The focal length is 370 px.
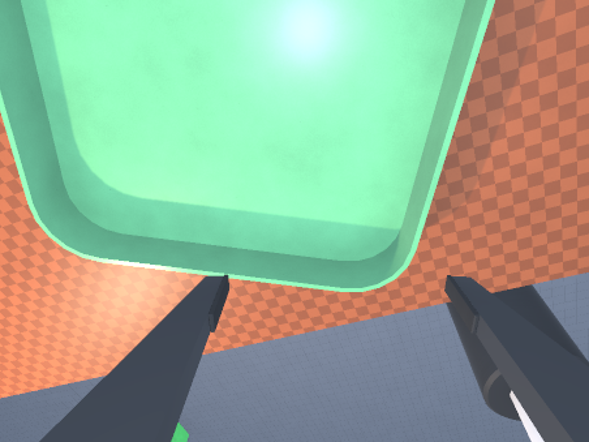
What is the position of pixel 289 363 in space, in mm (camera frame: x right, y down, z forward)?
(-17, 545, 1432)

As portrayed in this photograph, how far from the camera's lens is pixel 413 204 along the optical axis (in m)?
0.239

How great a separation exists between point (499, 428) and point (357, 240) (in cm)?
172.7

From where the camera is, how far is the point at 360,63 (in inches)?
8.30

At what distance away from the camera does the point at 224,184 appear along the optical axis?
256 mm

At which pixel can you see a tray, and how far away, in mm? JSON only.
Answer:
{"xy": [232, 76], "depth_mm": 220}

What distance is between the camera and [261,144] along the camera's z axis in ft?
0.786

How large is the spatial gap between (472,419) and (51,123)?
1786 mm

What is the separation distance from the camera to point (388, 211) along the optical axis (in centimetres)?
25.6

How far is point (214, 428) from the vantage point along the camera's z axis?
1.688 metres

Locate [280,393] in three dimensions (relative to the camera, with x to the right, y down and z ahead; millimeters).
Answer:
(-56, 704, 1527)

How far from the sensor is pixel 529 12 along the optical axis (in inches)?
7.64

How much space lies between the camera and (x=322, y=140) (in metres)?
0.235

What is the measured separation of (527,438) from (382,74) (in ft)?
6.306

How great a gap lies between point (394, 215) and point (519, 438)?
182.9 centimetres
